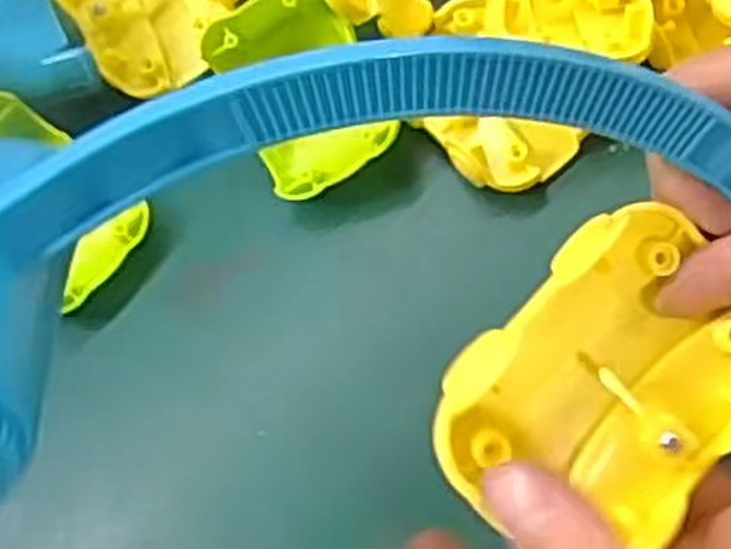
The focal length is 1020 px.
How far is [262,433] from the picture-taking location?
0.380 metres

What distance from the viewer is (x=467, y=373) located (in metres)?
0.244

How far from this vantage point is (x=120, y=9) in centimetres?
43.6

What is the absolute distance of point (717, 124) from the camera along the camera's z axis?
0.228 m

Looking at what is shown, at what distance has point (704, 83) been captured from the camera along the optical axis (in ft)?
0.776

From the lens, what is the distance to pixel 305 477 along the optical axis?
0.373 meters

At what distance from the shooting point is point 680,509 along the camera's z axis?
244mm

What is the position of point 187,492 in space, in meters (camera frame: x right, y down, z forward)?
(-0.058, 0.073, 0.377)

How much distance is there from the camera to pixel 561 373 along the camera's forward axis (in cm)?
25.4

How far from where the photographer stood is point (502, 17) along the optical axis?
359 millimetres
